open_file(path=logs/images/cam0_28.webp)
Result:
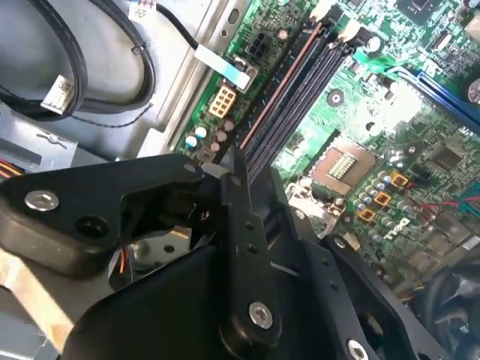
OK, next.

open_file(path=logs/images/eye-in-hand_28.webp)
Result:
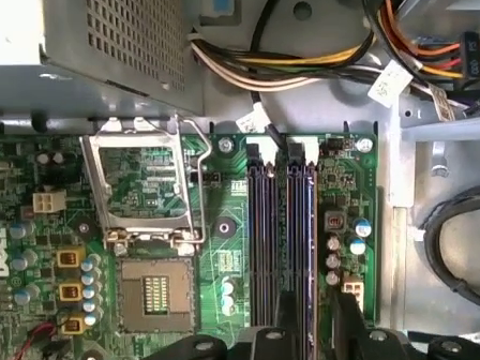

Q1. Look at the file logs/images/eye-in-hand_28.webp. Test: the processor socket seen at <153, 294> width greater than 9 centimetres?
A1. nope

